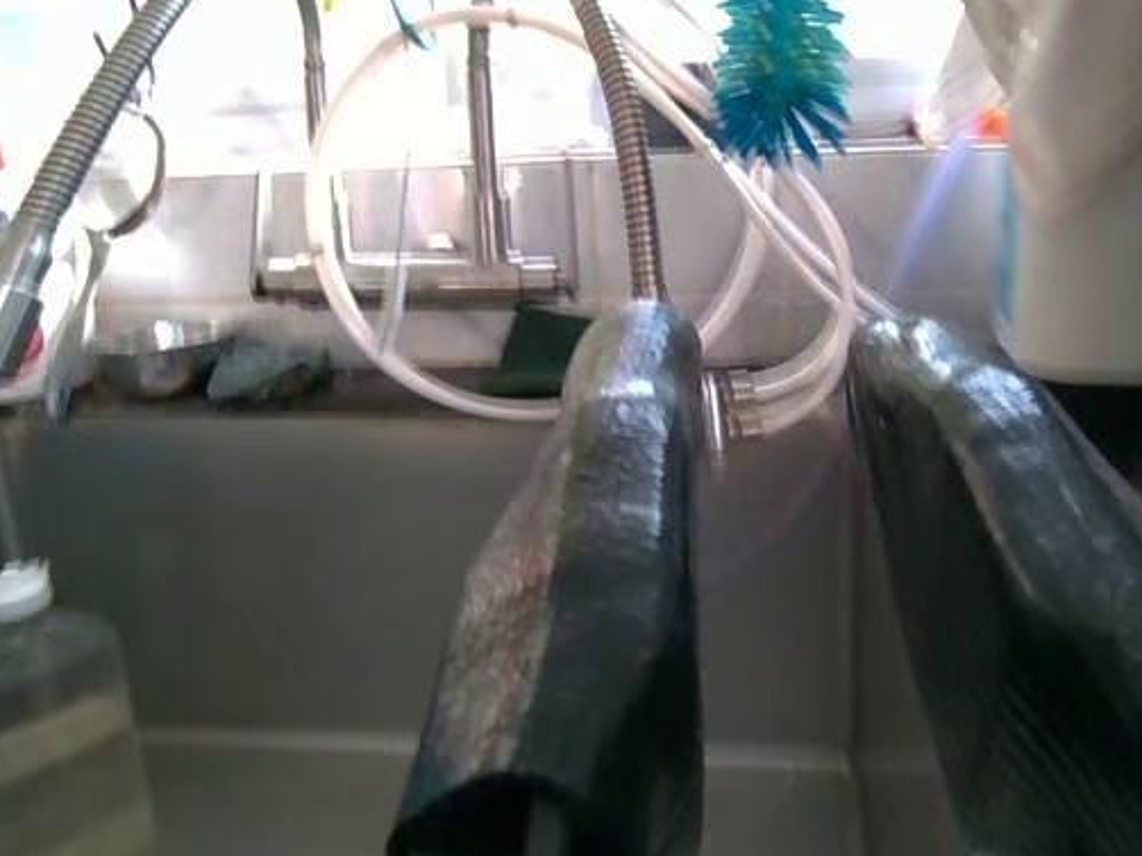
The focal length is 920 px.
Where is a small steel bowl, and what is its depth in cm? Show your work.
Pixel: (162, 357)
Opposite edges: (96, 359), (216, 359)
Size in pixels = 216 - 96 = 120 px
True size ≈ 7.4 cm
Depth = focal length * true size / size in pixels = 920 * 7.4 / 120 = 56.7 cm
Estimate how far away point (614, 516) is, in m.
0.061
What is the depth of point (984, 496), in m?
0.064
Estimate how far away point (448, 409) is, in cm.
50.4
